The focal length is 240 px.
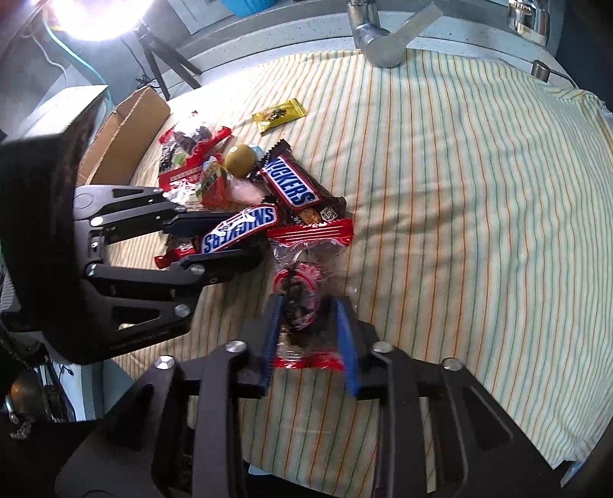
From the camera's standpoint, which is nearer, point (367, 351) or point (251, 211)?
point (367, 351)

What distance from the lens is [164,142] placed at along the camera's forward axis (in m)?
0.213

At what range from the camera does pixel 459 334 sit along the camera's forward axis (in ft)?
0.365

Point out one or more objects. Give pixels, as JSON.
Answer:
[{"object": "red-edged clear packet", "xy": [307, 268]}]

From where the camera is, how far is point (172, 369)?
6.1 centimetres

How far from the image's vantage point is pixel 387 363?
0.227ft

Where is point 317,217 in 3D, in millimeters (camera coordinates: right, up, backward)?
(6, 16, -147)

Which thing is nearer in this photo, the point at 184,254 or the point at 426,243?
the point at 426,243

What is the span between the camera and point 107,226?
9.9cm

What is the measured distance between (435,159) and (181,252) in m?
0.211

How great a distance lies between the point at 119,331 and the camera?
0.221 ft

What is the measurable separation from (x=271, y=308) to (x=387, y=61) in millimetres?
252

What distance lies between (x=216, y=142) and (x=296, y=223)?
0.421 ft

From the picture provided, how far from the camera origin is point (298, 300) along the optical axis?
120 mm

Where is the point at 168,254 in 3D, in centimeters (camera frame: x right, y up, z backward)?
(-12.0, -1.1, -17.8)

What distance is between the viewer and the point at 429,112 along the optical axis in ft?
0.527

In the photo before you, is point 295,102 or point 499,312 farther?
point 295,102

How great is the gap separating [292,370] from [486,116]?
0.847 ft
